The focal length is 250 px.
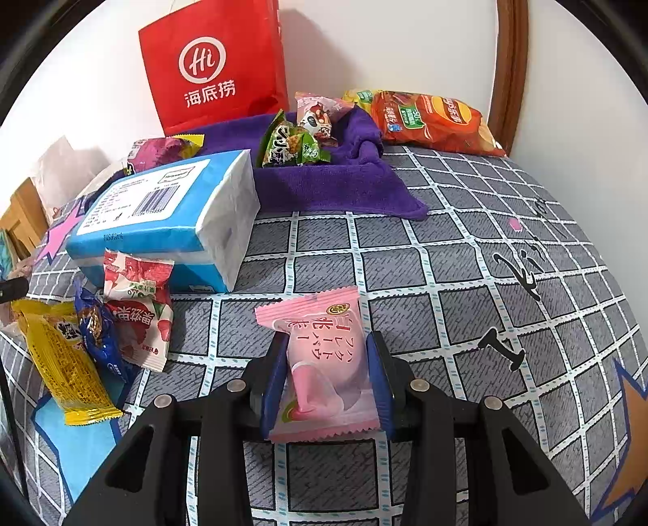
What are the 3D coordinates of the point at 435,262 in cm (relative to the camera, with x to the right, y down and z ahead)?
(6.9, -0.8, 15.2)

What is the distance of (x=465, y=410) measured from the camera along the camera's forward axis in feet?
0.211

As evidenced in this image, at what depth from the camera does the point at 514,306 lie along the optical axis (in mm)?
126

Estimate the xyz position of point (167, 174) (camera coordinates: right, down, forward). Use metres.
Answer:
(-0.115, -0.072, 0.140)

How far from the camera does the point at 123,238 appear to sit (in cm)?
10.9

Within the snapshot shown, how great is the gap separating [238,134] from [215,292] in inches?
11.16

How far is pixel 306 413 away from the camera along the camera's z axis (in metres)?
0.091

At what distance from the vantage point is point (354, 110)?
28.0 cm

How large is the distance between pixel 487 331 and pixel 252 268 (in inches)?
5.86

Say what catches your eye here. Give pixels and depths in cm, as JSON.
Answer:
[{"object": "pink wafer packet", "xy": [324, 364], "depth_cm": 10.0}]

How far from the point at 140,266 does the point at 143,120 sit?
21.37 inches

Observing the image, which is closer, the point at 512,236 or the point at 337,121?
the point at 512,236

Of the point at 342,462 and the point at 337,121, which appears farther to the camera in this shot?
the point at 337,121

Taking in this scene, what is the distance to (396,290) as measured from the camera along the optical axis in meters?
0.141

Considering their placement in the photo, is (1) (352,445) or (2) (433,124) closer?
(1) (352,445)

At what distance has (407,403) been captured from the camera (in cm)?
7.2

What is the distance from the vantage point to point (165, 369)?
11.2 cm

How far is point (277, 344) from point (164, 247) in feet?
0.264
